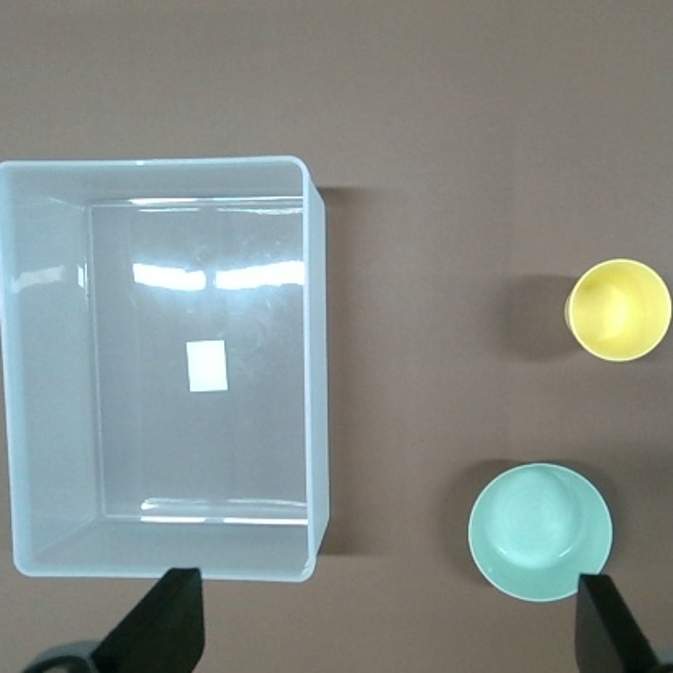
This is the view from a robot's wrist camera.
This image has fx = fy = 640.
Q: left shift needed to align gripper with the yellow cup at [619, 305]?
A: No.
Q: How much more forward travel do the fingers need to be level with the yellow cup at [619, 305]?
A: 399 millimeters.
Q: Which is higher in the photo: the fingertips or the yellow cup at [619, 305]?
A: The yellow cup at [619, 305].
